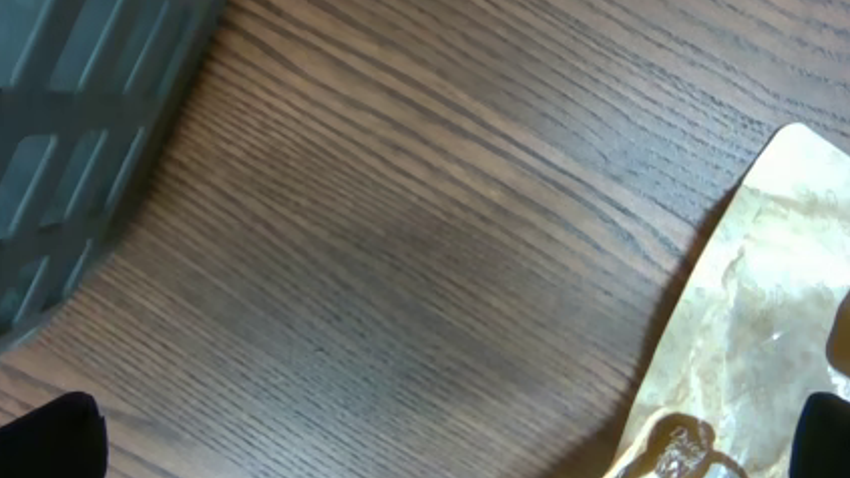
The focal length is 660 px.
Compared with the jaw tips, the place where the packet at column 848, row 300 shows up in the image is higher.
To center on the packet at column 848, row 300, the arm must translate right.
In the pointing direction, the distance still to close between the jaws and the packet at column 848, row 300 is 4 inches.
